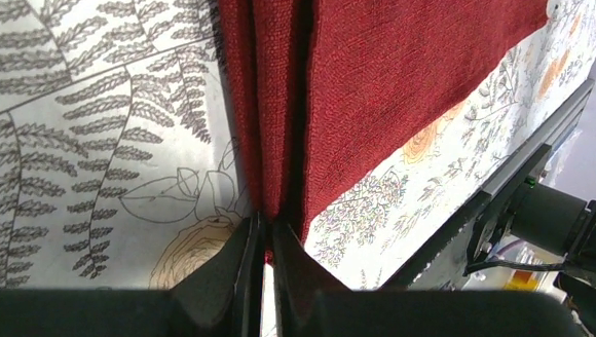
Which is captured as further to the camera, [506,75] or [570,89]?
[570,89]

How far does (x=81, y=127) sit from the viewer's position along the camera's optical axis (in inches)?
3.58

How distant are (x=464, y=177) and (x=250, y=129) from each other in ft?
0.833

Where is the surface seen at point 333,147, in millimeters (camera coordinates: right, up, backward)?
(12, 8, -162)

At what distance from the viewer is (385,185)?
23.0 cm

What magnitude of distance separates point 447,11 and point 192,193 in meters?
0.135

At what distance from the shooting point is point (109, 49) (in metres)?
0.089

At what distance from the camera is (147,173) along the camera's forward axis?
0.109 m

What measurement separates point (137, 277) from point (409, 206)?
0.613 feet

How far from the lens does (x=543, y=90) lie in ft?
1.413

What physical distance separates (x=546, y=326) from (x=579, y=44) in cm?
53.4

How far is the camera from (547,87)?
0.439 metres

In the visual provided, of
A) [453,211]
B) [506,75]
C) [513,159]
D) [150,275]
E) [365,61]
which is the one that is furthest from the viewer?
[513,159]

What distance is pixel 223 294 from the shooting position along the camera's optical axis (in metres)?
0.081

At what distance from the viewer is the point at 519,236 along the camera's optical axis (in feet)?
1.595

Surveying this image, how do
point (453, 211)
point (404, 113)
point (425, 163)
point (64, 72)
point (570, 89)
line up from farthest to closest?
point (570, 89) > point (453, 211) > point (425, 163) > point (404, 113) > point (64, 72)

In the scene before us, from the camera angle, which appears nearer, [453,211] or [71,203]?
[71,203]

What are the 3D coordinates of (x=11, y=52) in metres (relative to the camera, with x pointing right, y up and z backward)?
(-0.051, 0.021, -0.075)

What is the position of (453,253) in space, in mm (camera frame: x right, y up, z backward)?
(134, -74, -393)

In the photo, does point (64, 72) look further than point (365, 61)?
No

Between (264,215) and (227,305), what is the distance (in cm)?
7.1

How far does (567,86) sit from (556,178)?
0.283 m

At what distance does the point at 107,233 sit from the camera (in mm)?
107
